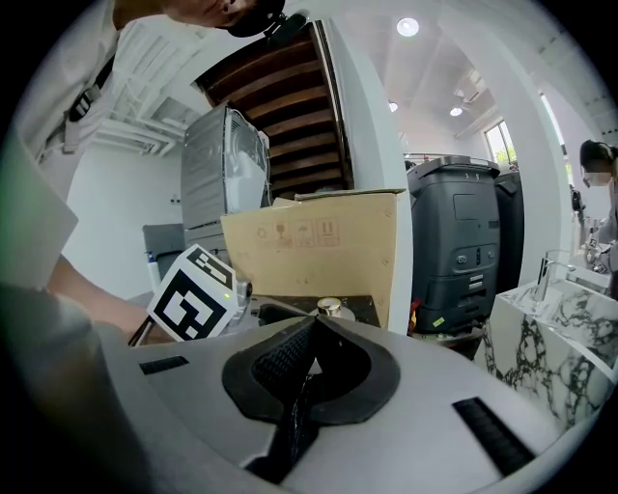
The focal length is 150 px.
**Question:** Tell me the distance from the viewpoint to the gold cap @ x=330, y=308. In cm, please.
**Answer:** 17.5 centimeters

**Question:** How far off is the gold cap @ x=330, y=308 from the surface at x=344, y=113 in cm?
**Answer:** 227.2 centimeters

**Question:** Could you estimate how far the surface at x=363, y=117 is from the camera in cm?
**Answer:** 59.7 centimeters

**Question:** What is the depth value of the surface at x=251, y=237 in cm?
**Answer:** 39.8 centimeters

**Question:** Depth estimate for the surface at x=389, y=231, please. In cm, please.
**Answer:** 32.0 centimeters

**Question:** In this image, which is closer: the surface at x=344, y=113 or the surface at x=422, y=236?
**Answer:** The surface at x=422, y=236

